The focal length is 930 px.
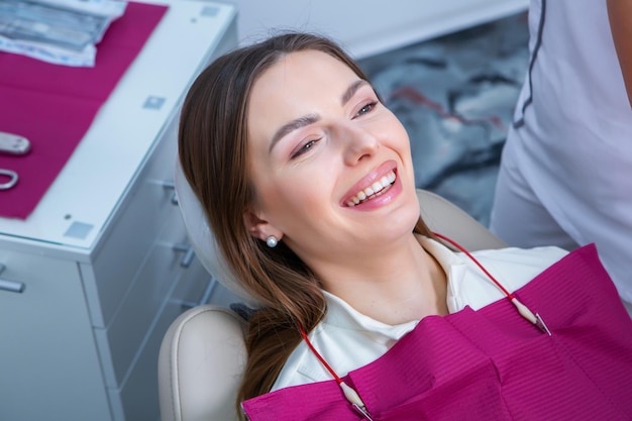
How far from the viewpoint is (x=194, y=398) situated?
117 cm

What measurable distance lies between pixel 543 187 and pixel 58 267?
76 cm

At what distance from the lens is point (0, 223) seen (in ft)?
4.56

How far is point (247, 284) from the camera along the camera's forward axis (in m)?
1.24

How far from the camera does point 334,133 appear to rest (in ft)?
3.76

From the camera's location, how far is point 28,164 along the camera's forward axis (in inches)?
58.0

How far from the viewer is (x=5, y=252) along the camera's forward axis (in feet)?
4.57

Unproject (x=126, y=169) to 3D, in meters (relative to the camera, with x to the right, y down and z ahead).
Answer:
(-0.30, -0.07, 1.48)

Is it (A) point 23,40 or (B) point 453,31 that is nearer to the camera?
(A) point 23,40

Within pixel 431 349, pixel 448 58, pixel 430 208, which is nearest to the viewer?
pixel 431 349

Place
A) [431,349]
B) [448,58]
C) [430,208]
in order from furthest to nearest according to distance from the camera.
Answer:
1. [448,58]
2. [430,208]
3. [431,349]

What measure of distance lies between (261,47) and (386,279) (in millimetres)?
343

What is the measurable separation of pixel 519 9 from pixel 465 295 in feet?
6.22

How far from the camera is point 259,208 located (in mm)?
1202

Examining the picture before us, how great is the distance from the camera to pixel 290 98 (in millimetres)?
1153

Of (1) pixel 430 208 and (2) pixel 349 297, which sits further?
(1) pixel 430 208

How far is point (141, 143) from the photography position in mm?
1520

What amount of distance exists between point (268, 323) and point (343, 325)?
0.33ft

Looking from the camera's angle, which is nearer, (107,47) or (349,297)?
(349,297)

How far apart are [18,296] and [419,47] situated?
1.70 metres

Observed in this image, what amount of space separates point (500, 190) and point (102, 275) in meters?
0.68

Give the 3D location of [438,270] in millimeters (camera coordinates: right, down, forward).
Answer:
(171, 83, 1298)

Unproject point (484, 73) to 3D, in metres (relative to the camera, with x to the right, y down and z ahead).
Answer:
(0.49, -0.40, 2.71)
